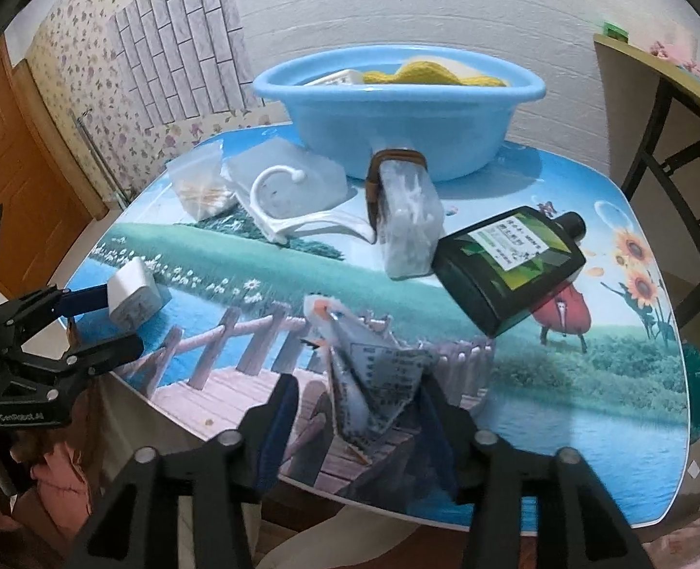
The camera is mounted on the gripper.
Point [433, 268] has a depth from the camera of 166 mm.
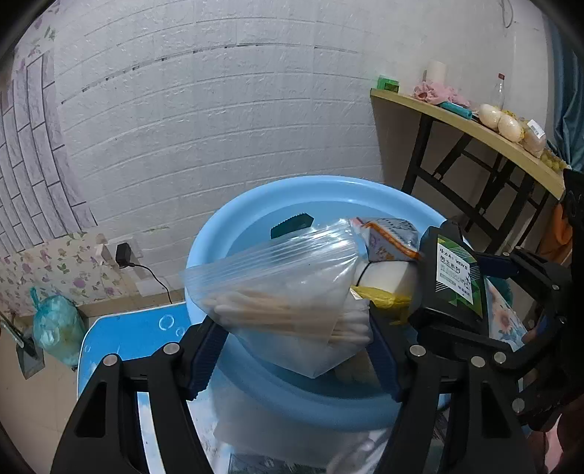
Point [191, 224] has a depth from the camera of 658 mm.
